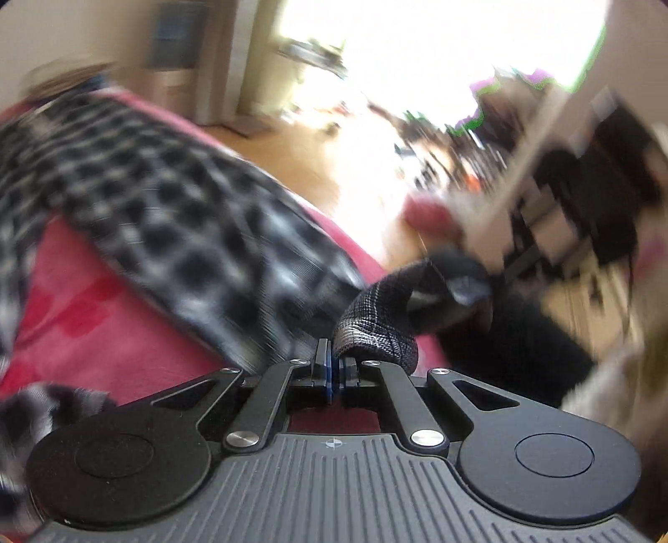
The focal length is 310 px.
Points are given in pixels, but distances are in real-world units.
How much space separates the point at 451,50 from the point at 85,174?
8.635 feet

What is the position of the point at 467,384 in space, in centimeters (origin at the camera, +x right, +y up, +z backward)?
(3.9, -3.2, -8.3)

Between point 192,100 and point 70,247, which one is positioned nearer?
point 70,247

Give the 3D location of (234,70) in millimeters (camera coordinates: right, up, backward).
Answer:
(-566, 1156, -1427)

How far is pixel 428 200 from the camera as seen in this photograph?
1500 millimetres

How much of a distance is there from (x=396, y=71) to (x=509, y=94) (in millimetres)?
1378

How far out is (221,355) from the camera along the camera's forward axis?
0.23 m

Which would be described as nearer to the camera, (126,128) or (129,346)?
(129,346)

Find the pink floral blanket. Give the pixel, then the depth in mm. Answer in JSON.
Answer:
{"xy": [84, 317], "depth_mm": 203}

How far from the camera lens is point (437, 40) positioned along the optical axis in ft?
6.26

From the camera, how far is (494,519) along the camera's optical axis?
0.123 feet

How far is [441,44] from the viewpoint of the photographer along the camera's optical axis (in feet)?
6.28

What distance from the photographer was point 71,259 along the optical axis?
0.744 feet

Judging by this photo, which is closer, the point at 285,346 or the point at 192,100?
the point at 285,346

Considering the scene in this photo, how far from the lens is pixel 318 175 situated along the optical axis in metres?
1.55

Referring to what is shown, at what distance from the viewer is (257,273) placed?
288mm

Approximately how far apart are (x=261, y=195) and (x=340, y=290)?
15.7 cm

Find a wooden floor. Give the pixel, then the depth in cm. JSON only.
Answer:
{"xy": [334, 158], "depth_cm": 175.8}

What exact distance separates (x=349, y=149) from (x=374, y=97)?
97.7cm
